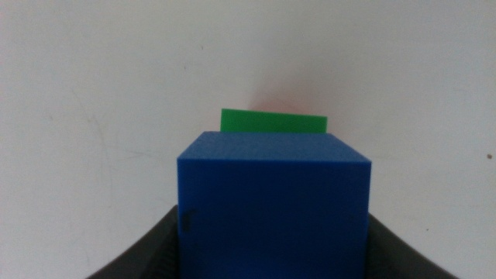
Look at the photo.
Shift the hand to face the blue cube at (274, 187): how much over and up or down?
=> That's 0.1 cm right and 2.4 cm up.
